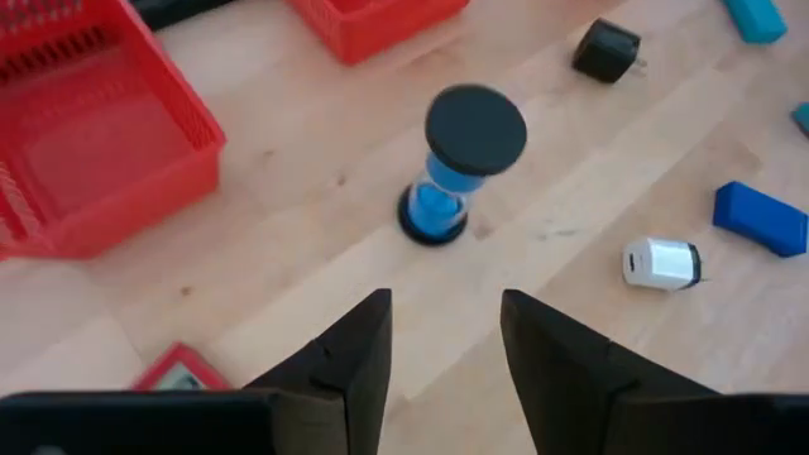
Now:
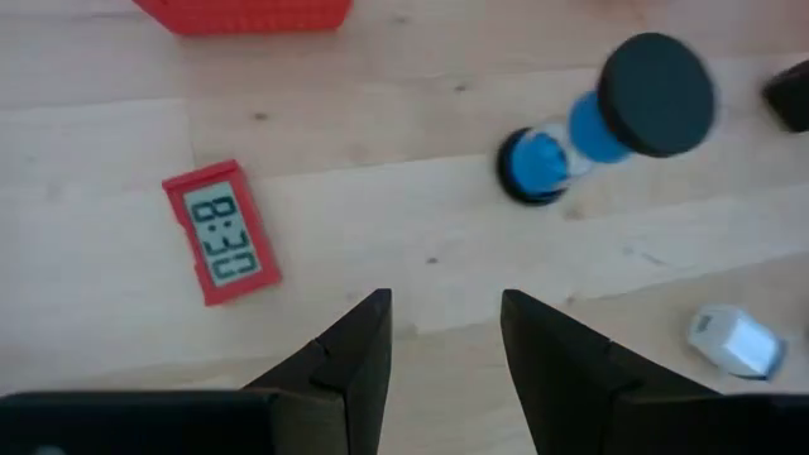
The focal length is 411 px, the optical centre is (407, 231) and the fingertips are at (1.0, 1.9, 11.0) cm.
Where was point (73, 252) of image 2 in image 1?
out of view
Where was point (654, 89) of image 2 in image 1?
[469, 127]
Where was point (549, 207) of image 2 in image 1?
[461, 237]
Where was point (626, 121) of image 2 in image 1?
[459, 162]
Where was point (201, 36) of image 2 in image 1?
[104, 252]
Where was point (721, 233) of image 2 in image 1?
[604, 185]
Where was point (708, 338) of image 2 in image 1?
[642, 272]
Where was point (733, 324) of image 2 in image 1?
[650, 251]
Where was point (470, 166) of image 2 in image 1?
[381, 238]
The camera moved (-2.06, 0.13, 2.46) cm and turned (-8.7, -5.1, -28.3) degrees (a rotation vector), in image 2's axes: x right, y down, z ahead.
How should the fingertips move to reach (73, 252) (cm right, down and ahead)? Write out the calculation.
Same point in image 1: out of view, so can't triangulate
Estimated depth ≈ 18.5 cm
Right of the camera ≈ -15.2 cm
Down from the camera ≈ 0.9 cm
From the fingertips = (right, down, depth) − fingertips = (-15.2, 0.9, 18.5) − (1.0, 1.9, 11.0) = (-16.2, -1.0, 7.5) cm
Between the fingers? no
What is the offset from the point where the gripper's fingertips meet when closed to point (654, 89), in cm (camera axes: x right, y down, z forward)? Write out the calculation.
Same point in image 1: (469, 127)
Lens distortion: small
With the camera's turn undone = (469, 127) rotated by (8.7, 5.1, 28.3) degrees = (570, 112)
Parallax in x = 570 − 654 = -84 px
Pixels from centre = 570 − 407 = 163 px
Depth = (focal length × move right − pixels from centre × move ahead) ÷ parallax = (411 × (-2.06) − 163 × 2.46) ÷ (-84) = (-846.66 − 400.98) ÷ (-84) = -1247.64 ÷ (-84) = 14.9 cm
Right of the camera = (x − centre x) × depth ÷ focal length = (654 − 407) × 14.9 ÷ 411 = 9.0 cm
Down from the camera = (y − centre y) × depth ÷ focal length = (89 − 231) × 14.9 ÷ 411 = -5.1 cm
From the fingertips = (right, down, depth) − fingertips = (9.0, -5.1, 14.9) − (1.0, 1.9, 11.0) = (8.0, -7.0, 3.9) cm
Between the fingers? no
